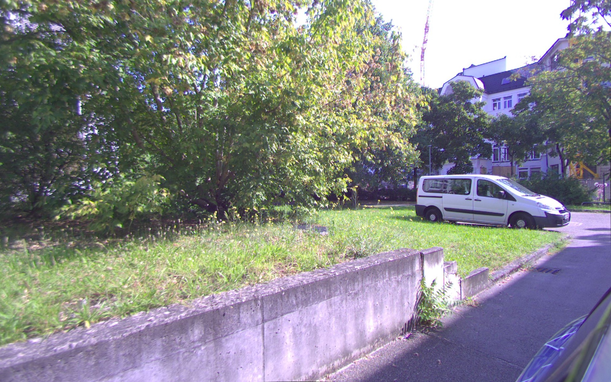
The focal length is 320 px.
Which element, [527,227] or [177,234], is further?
[527,227]

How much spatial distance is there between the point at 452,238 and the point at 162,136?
6.59m

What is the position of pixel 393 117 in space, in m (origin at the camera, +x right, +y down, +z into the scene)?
(1.84, -1.35, 6.32)

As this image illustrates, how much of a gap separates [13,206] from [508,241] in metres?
9.76

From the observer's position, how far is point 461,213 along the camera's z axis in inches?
456

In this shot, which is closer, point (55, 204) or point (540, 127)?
point (55, 204)

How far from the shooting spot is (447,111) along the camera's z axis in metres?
27.6

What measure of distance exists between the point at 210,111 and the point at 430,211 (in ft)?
32.8

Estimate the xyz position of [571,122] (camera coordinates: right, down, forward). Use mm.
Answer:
(17834, -4095, 20841)

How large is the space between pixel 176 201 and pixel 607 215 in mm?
17628

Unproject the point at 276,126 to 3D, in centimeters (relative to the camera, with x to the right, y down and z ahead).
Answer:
(-36, -84, 454)

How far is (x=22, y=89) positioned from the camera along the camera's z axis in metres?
3.33

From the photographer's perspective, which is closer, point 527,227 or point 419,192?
point 527,227

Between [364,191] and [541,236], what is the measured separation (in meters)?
22.4

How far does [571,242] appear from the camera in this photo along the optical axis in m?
8.09

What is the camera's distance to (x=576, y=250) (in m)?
7.20

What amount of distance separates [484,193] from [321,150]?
738 cm

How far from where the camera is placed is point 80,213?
346 cm

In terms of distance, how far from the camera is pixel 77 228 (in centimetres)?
507

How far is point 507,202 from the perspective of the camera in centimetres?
1040

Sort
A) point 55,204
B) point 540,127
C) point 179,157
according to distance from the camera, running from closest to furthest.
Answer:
point 55,204, point 179,157, point 540,127

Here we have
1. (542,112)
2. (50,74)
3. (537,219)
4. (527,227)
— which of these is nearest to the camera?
(50,74)

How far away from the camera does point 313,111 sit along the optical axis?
181 inches
